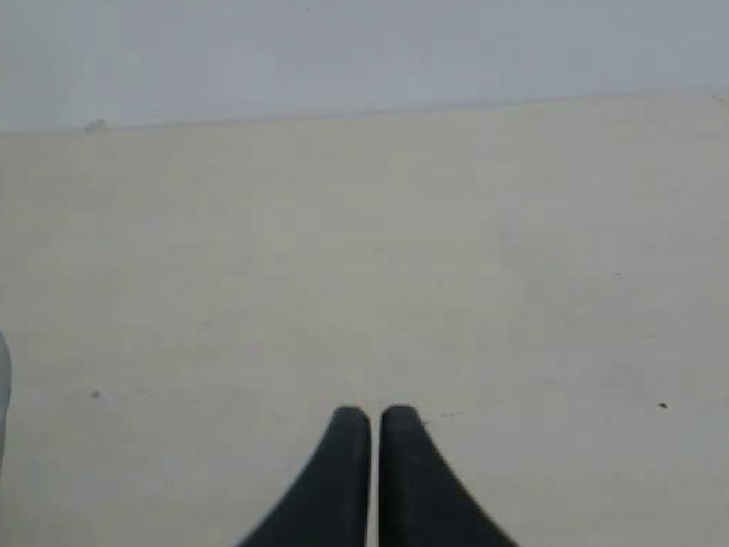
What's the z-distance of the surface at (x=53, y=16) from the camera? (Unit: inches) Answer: 23.8 in or so.
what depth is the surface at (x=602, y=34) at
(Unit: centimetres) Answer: 63.6 cm.
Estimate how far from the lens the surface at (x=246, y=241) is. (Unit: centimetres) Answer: Looks like 49.2 cm.
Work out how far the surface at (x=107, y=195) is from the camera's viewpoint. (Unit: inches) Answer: 22.0 in, roughly.
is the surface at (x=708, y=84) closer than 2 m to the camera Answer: yes
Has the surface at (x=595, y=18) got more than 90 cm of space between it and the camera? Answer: no
